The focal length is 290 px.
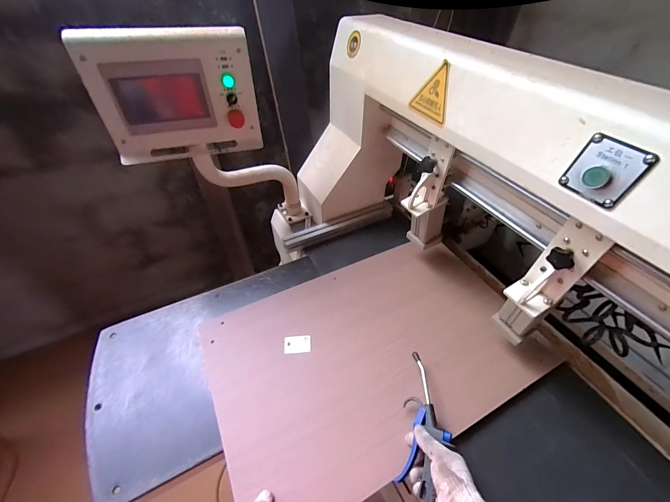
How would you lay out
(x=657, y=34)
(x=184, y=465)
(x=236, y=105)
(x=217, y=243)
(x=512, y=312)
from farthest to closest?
(x=217, y=243) → (x=657, y=34) → (x=236, y=105) → (x=512, y=312) → (x=184, y=465)

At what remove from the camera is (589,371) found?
91.7cm

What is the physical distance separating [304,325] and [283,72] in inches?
33.59

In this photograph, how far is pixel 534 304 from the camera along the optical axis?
0.52 m

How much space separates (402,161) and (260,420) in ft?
2.84

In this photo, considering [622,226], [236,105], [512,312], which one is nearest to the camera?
[622,226]

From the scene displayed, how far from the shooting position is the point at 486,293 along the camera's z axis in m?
0.78

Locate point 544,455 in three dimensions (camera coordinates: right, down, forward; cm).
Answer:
(40.3, 39.4, 56.5)

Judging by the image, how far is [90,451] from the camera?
0.57 metres

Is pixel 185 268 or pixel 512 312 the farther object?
pixel 185 268

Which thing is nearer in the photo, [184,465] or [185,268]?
[184,465]

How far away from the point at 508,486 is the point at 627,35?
1274 millimetres

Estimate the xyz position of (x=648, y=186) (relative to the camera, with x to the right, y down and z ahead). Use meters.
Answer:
(0.370, -0.076, 0.347)

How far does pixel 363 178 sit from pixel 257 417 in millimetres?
713

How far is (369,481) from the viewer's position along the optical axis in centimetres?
53.2

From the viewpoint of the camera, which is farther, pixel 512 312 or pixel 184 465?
pixel 512 312

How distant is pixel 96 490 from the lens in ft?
1.73

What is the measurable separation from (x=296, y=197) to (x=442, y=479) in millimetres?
856

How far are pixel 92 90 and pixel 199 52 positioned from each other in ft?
0.79

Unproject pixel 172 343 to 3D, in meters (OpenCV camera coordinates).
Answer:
(-0.397, 0.228, 0.718)

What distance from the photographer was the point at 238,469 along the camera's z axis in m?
0.55

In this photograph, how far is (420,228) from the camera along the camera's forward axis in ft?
2.62

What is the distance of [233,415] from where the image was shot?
1.996 ft
